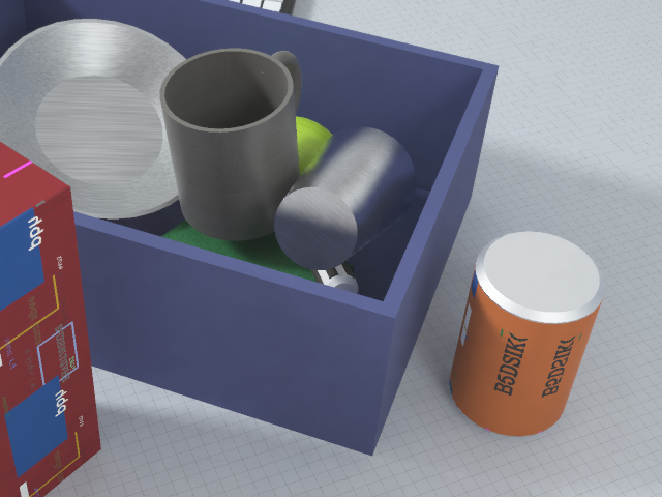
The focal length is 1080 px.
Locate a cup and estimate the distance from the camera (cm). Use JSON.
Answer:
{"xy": [344, 198], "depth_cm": 61.6}

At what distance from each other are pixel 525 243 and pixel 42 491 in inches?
12.18

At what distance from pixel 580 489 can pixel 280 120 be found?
281mm

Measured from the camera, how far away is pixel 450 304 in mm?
745

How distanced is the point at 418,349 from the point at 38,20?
40.0cm

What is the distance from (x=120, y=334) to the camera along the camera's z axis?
2.138 ft

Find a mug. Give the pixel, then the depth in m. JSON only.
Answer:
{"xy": [236, 161], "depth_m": 0.636}

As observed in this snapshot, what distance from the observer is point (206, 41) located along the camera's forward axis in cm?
80.7

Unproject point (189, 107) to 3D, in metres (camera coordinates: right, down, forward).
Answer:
(-0.090, -0.090, 0.687)

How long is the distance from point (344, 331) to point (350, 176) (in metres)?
0.103

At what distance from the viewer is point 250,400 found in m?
0.651

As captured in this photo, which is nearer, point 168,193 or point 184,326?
point 184,326

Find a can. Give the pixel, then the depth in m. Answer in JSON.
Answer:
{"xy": [524, 332], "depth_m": 0.599}

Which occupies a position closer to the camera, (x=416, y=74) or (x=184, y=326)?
(x=184, y=326)

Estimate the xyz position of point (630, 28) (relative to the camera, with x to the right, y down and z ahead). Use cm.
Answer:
(28.6, -21.0, 103.6)

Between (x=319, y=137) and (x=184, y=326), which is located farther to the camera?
(x=319, y=137)

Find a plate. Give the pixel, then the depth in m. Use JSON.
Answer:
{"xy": [89, 113], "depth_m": 0.747}

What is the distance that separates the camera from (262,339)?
611mm

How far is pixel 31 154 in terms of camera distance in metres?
0.715

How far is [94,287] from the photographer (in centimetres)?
63.1

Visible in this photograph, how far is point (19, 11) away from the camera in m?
0.838
